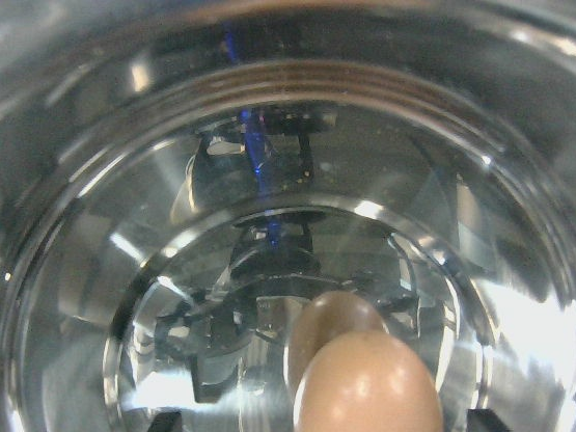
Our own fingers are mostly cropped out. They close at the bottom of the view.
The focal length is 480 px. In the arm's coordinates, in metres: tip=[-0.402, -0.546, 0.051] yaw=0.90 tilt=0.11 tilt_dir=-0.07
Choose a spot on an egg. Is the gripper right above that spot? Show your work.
Egg: at (367, 417)
Going straight down, the gripper lands at: (316, 405)
Gap right in the image ≈ 0.006 m
Gap up in the image ≈ 0.026 m, after correcting for the viewing angle (in raw pixels, the point is below the landing spot)
Image right, in the arm's axes = (cos(yaw), sin(yaw)) = (cos(0.90), sin(0.90)) = (0.622, 0.783)
Image up, in the arm's axes = (-sin(yaw), cos(yaw)) = (-0.783, 0.622)
Move = gap right × image right + gap up × image up = 0.006 × (0.622, 0.783) + 0.026 × (-0.783, 0.622) = (-0.017, 0.021) m
New position = tip + move = (-0.402, -0.546) + (-0.017, 0.021) = (-0.419, -0.525) m
Length of the move = √((-0.017)² + 0.021²) = 0.027 m
Lined up (within 0.02 m)? 0.027 ≥ 0.02, so no
